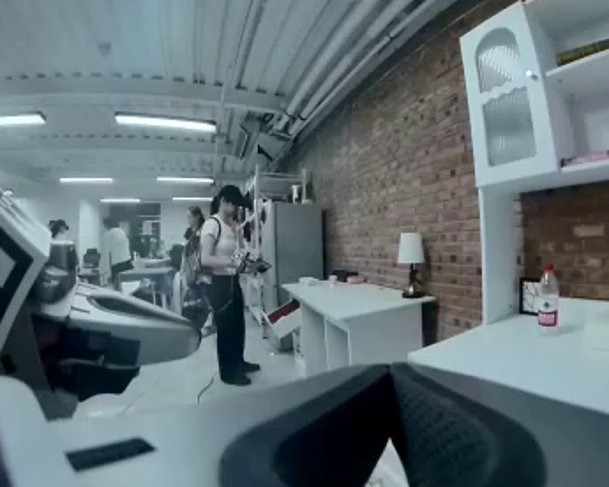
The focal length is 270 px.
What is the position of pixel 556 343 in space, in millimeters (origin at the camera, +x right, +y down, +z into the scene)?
(687, 304, 510)

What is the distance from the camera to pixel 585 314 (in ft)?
1.851

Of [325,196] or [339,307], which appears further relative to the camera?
[325,196]

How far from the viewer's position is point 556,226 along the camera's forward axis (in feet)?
2.378

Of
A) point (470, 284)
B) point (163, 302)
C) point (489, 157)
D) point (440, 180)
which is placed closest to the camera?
point (489, 157)

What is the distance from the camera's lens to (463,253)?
119.6 centimetres

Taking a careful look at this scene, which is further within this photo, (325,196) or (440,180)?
(325,196)

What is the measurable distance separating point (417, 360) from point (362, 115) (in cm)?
207.4

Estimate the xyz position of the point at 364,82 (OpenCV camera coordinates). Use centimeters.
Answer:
(46.3, -143.6, 209.8)

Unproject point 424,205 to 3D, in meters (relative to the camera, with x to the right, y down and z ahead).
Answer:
(0.702, -0.228, 1.456)

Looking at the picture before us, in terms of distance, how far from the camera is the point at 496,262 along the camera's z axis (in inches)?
31.33

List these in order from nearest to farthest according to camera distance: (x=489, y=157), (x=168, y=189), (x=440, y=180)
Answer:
(x=489, y=157), (x=440, y=180), (x=168, y=189)

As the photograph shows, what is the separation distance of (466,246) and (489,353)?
2.437 ft

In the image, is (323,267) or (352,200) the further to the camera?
(323,267)

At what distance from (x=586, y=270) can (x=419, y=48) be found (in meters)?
1.698

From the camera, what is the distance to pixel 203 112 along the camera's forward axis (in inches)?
138.70

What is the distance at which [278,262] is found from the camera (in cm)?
266.5

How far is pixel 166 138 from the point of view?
449.3 cm

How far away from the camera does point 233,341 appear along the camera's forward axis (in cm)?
220.0

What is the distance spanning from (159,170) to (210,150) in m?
0.967

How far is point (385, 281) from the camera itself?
187.2 centimetres

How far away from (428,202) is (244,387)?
1.925m

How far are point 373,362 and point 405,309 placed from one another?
323 millimetres
